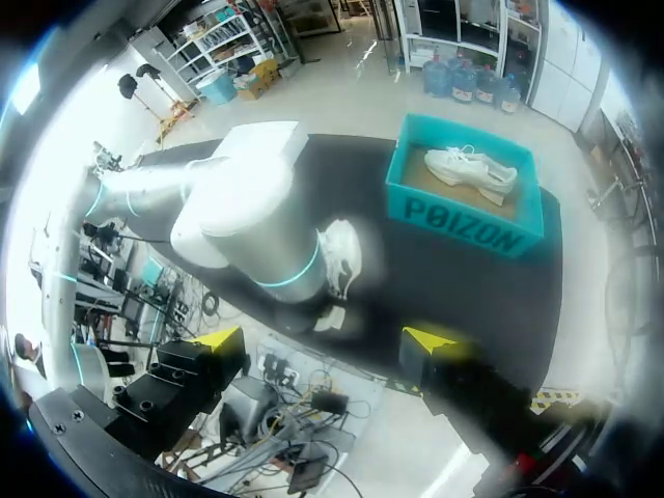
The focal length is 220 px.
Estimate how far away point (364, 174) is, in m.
0.656
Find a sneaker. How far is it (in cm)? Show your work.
Pixel: (339, 241)
Endpoints: (335, 220), (349, 286)
Span in the image = √((349 - 335)² + (286 - 220)²) = 67 px
True span ≈ 17.5 cm
Depth = focal length · true span / span in the image = 220 · 17.5 / 67 = 57.5 cm
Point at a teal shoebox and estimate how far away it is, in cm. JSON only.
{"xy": [454, 212], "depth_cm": 41.9}
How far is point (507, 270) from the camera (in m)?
0.439
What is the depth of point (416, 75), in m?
1.847
